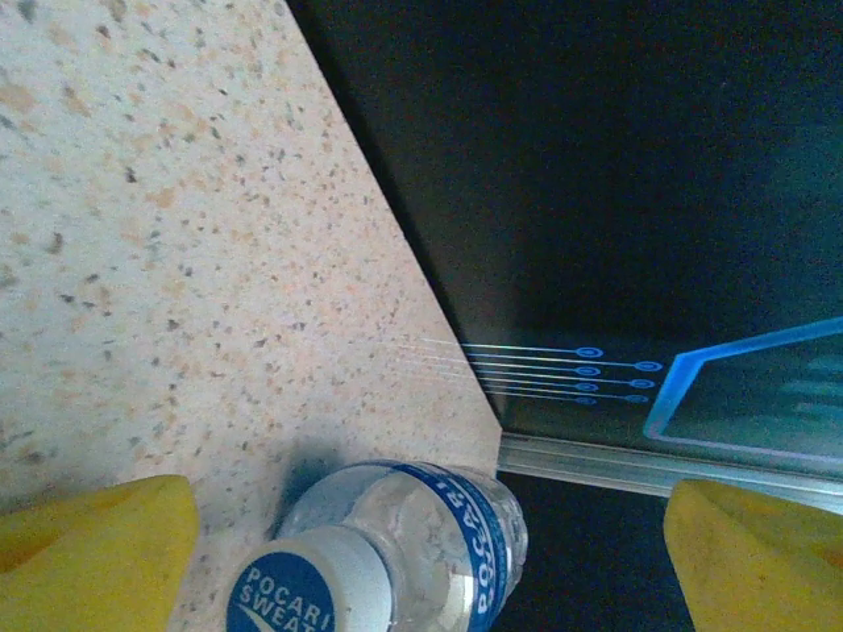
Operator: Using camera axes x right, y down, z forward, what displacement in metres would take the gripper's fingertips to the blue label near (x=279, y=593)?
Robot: [-0.029, 0.021, 0.008]
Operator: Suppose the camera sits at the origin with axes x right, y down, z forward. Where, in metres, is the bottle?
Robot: [-0.007, 0.055, 0.122]
